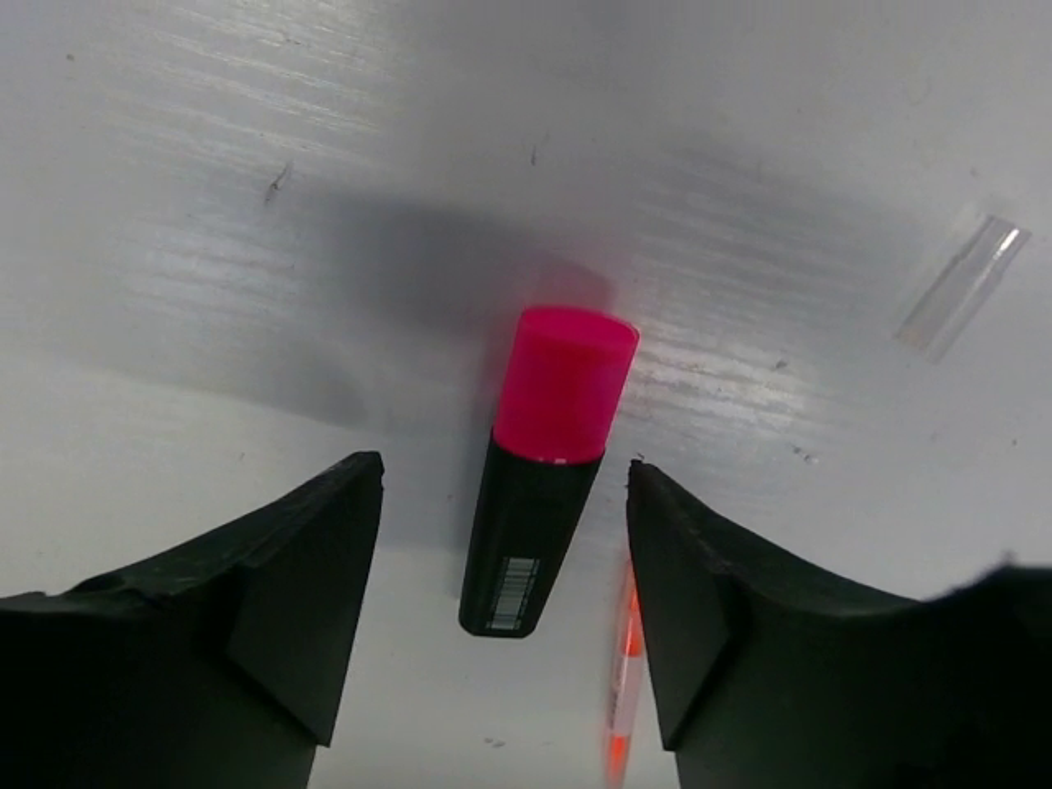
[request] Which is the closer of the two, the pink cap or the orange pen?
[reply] pink cap
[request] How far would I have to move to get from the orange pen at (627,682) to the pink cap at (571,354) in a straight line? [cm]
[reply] 14.4
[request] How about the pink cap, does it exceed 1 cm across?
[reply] Yes
